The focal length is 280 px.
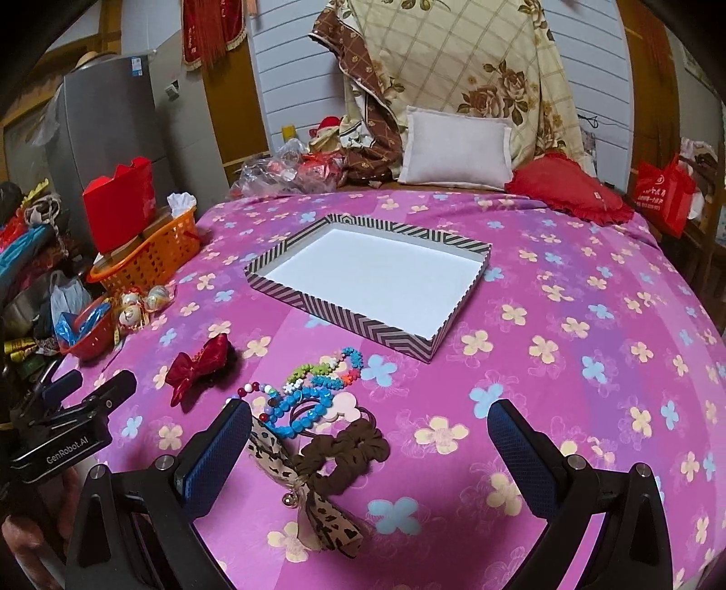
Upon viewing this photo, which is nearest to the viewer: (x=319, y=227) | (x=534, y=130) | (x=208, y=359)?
(x=208, y=359)

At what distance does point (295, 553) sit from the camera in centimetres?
16.0

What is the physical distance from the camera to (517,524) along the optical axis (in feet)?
0.502

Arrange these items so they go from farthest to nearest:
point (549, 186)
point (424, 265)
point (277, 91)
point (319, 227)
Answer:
point (277, 91) → point (549, 186) → point (319, 227) → point (424, 265)

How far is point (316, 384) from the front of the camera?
11.09 inches

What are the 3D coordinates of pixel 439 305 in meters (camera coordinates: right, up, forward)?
(0.095, 0.022, 0.354)

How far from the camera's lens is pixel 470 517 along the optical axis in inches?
6.63

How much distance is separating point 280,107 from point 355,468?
1465mm

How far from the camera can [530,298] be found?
0.343 metres

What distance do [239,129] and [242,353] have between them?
138.6cm

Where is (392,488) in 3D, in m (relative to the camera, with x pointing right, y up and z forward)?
(0.022, -0.135, 0.198)

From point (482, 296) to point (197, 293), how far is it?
0.493 m

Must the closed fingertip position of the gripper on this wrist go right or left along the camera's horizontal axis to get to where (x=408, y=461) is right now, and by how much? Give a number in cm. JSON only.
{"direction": "right", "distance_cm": 3.5}

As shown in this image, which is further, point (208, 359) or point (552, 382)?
point (208, 359)

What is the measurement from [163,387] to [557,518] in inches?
16.44

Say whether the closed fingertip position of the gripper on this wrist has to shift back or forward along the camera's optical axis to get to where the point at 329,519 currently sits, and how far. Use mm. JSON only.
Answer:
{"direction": "forward", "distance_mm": 28}

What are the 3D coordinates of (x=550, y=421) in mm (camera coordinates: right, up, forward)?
(177, -95, 213)

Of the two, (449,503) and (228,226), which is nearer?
(449,503)

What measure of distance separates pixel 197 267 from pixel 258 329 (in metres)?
0.335

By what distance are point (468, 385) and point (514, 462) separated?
0.191 metres

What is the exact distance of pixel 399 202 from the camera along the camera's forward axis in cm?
64.3

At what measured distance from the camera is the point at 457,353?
29.3 centimetres

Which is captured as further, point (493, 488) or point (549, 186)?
point (549, 186)

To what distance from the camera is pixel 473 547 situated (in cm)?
14.9

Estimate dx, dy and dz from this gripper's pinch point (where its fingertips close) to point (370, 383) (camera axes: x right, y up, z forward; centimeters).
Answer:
(0.4, -2.6, 15.1)

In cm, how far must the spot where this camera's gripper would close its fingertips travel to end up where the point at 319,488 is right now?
11.7

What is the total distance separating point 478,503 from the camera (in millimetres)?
176
